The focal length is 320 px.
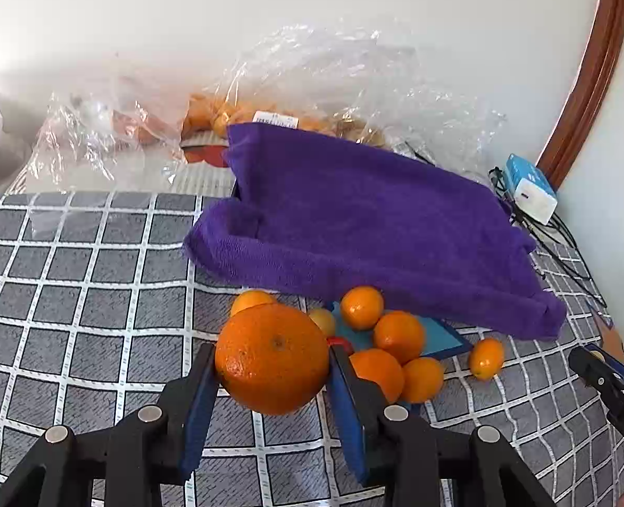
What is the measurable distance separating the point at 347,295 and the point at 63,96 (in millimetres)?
375

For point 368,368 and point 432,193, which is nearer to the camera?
point 368,368

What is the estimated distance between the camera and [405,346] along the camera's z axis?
0.210m

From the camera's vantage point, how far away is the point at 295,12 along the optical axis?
36.0cm

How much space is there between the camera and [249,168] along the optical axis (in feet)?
0.940

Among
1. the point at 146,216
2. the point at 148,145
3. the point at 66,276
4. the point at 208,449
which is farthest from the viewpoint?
the point at 148,145

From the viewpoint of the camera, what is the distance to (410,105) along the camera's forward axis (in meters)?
0.426

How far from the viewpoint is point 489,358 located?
0.220 m

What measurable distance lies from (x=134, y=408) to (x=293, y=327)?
123mm

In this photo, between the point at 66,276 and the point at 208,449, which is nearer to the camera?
the point at 208,449

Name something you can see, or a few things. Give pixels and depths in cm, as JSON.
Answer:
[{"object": "purple towel", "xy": [361, 222], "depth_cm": 31.7}, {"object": "checked cloth", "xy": [69, 326], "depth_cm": 17.0}]

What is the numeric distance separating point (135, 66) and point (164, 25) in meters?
0.078

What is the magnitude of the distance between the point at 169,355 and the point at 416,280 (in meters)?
0.184

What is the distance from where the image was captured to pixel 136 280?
0.212 metres

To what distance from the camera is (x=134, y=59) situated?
0.356m

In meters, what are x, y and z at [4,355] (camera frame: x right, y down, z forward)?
(-0.209, 0.068, 0.135)

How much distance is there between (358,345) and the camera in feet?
0.733

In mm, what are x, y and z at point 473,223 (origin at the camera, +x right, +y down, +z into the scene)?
(211, -40, 381)
